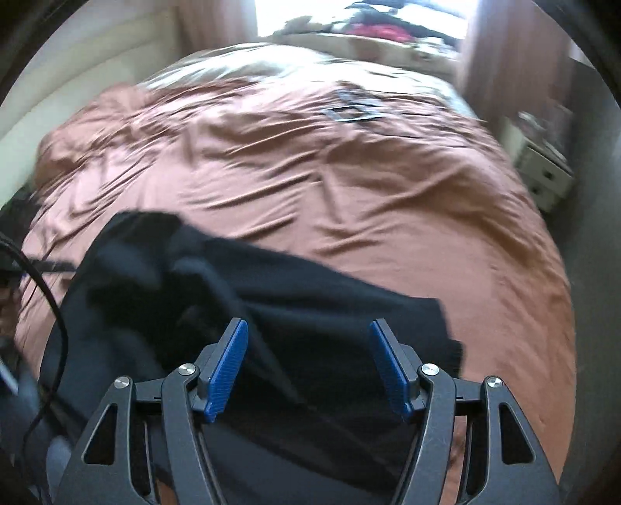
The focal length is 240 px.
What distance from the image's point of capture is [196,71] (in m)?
0.739

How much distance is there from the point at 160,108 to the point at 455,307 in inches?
39.98

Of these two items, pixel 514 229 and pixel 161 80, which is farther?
pixel 161 80

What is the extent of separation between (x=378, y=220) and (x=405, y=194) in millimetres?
70

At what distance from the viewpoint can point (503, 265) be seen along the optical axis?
28.5cm

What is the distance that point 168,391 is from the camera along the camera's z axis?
0.060 meters

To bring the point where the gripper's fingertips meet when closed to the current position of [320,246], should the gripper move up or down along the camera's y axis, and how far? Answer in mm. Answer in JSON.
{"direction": "up", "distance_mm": 53}

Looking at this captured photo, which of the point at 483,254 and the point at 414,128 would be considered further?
the point at 414,128

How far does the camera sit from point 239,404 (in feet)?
0.545

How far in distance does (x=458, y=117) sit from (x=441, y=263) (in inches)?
22.40

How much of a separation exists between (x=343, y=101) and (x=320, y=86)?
0.535 ft

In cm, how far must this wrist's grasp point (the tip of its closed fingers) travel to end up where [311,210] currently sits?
23.8

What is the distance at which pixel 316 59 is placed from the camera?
89.1 centimetres

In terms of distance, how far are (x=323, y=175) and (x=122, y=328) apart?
1.161 ft

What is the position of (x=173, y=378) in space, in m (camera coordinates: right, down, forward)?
(-0.046, 0.040, 0.067)

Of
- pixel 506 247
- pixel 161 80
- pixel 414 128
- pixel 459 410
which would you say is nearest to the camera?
pixel 459 410

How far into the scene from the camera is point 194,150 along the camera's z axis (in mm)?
431

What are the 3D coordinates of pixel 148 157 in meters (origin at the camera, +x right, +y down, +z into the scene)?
(-0.372, -0.239, 0.443)

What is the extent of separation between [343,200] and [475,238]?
21.5cm

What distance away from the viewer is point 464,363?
0.680 feet

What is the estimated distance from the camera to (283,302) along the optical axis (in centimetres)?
21.7

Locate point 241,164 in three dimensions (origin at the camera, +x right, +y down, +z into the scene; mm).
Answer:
(-117, -168, 397)

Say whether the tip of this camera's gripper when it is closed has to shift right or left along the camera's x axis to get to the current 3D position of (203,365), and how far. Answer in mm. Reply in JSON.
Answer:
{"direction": "left", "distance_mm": 38}

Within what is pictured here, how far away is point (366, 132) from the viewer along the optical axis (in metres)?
0.408

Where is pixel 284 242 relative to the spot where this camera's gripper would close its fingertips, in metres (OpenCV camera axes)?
(-0.031, -0.058, 0.179)

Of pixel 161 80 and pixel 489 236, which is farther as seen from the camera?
pixel 161 80

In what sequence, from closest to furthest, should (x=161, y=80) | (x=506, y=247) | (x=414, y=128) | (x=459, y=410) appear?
(x=459, y=410)
(x=506, y=247)
(x=414, y=128)
(x=161, y=80)
